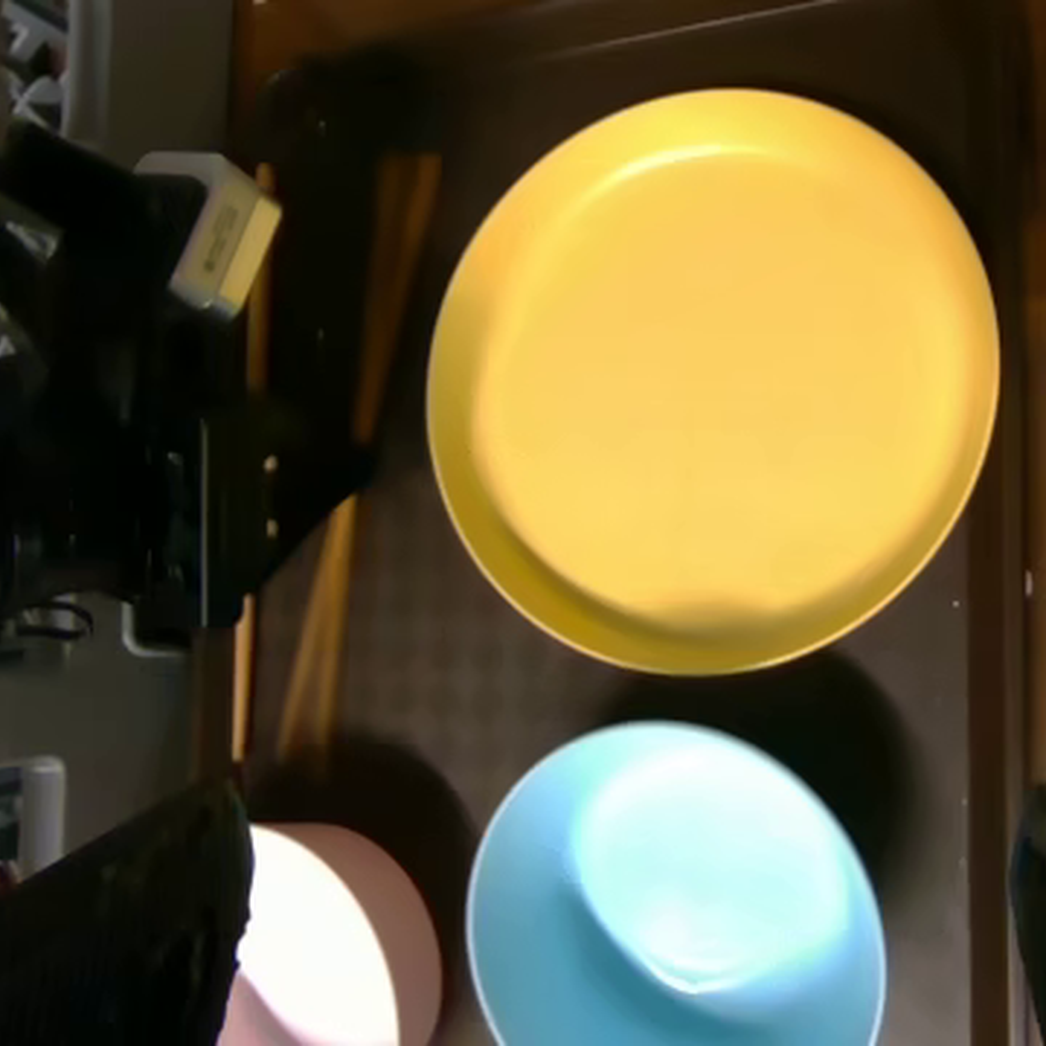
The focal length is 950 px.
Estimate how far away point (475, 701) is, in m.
0.336
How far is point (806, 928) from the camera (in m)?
0.286
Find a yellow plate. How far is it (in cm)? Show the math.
Position in the image: (716, 364)
Opposite edges: (713, 91), (713, 672)
Apparent size = 672 − 91 = 581 px
Real size ≈ 18.4 cm
Depth = focal length × real size / apparent size = 950 × 18.4 / 581 = 30.1 cm
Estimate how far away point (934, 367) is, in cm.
28.1
